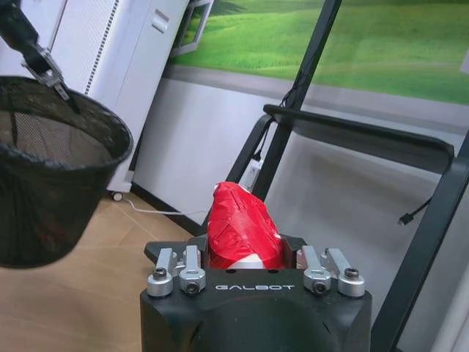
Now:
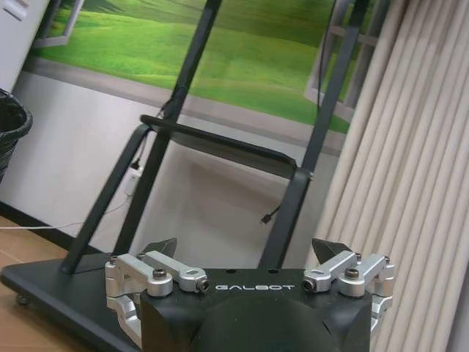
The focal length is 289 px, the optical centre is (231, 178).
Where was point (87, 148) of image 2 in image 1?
[212, 143]
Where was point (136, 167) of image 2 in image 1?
[258, 159]
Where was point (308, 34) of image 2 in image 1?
out of view
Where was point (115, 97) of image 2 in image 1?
[237, 93]
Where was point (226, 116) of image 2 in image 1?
[354, 104]
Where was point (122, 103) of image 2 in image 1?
[244, 98]
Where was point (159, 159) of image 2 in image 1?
[280, 151]
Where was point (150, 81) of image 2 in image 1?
[271, 73]
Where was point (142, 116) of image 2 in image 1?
[265, 106]
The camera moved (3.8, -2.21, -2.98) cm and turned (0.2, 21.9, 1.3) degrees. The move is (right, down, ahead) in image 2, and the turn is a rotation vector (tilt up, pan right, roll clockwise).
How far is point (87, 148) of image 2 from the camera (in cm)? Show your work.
Match in image 1: (212, 143)
Lens distortion: small
Without the rotation = (212, 143) rotated by (-0.2, -21.9, -1.3) degrees = (91, 142)
Disparity in y = 142 - 148 = -6 px, too small to triangulate
Estimated depth: about 126.8 cm
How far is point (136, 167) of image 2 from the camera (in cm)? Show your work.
Match in image 1: (258, 159)
Lens distortion: small
Without the rotation = (258, 159) rotated by (-0.2, -21.9, -1.3) degrees = (145, 160)
Disparity in x = 145 - 136 = 9 px, too small to triangulate
Estimated depth: about 97.1 cm
